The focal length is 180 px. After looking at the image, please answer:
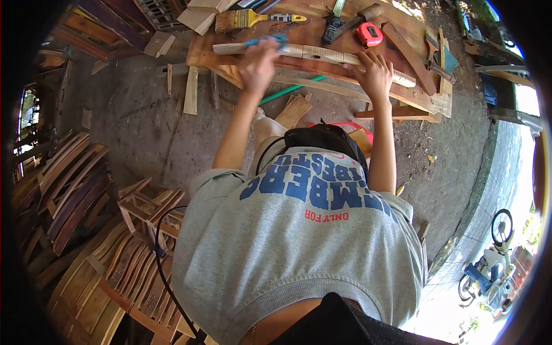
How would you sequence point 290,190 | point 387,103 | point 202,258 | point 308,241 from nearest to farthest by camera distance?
1. point 202,258
2. point 308,241
3. point 290,190
4. point 387,103

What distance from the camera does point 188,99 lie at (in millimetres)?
1187

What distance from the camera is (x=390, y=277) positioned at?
6.30 inches

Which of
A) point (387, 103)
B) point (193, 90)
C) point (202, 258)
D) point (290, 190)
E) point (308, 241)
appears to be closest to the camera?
point (202, 258)

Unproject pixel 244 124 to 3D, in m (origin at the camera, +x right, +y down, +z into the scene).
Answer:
(-0.074, -0.110, 0.368)

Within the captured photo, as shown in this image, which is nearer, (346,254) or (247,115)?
(346,254)

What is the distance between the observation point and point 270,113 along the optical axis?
4.056ft

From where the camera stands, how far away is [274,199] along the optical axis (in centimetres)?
20.8

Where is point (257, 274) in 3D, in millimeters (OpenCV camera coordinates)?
(-22, 103, 161)

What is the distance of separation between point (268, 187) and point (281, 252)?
82mm

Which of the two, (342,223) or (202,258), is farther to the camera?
(342,223)

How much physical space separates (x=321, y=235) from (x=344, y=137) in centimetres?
27.6

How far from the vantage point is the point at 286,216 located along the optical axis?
20.1cm

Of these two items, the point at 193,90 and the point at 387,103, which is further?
the point at 193,90

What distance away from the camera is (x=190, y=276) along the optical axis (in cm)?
14.7

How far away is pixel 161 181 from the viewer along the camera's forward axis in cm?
142.9

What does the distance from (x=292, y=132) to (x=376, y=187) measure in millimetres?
232

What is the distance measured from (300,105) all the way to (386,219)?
1.124 meters

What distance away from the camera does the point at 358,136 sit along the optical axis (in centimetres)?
73.9

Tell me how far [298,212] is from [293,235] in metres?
0.031

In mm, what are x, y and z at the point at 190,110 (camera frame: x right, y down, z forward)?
(-709, -523, 1227)

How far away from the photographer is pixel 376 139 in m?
0.340

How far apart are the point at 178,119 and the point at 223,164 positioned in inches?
49.68
